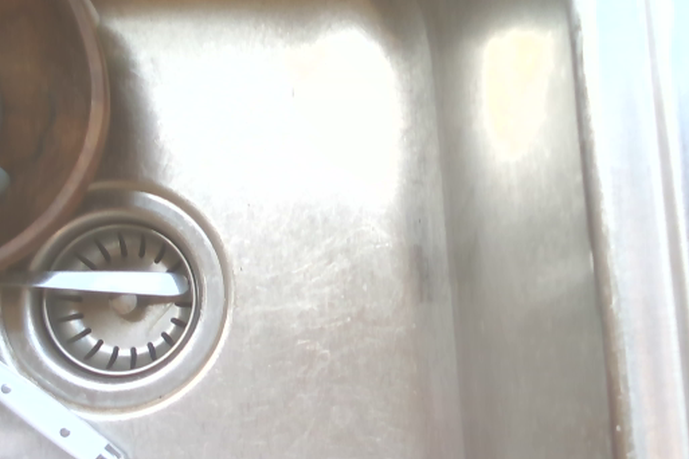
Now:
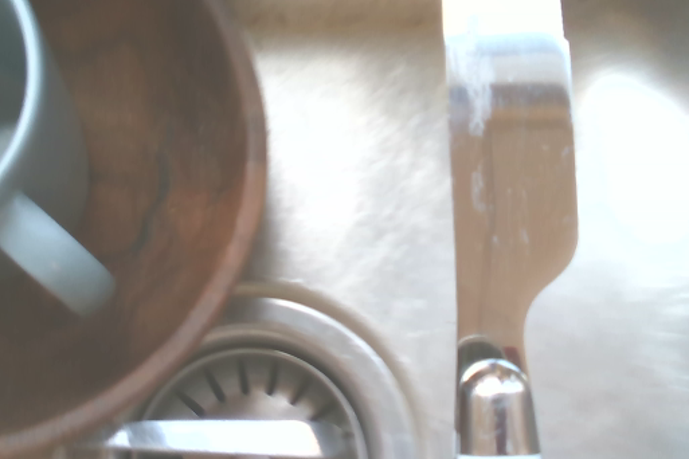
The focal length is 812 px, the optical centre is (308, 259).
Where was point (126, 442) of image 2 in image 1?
[37, 283]
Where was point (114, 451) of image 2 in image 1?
[29, 289]
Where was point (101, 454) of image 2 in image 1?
[20, 290]
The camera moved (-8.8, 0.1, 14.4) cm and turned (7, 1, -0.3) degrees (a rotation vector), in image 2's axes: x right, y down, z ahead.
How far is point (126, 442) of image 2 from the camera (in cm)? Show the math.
Same point in image 1: (37, 283)
Lens distortion: small
Without the rotation = (37, 283) rotated by (-7, -1, 0.3) degrees = (18, 382)
Shift in x = 18 - 126 = -108 px
Pixels from centre = 18 - 308 = -290 px
Depth = (focal length × move right - pixels from centre × move ahead) / shift = (812 × (-8.8) - (-290) × 14.4) / (-108) = (-7145.6 - (-4176)) / (-108) = -2969.6 / (-108) = 27.5 cm
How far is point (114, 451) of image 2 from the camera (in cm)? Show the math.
Same point in image 1: (29, 289)
Lens distortion: small
Without the rotation = (29, 289) rotated by (-7, -1, 0.3) degrees = (9, 388)
Shift in x = 9 - 114 = -105 px
Pixels from centre = 9 - 308 = -299 px
Depth = (focal length × move right - pixels from centre × move ahead) / shift = (812 × (-8.8) - (-299) × 14.4) / (-105) = (-7145.6 - (-4305.6)) / (-105) = -2840 / (-105) = 27.0 cm
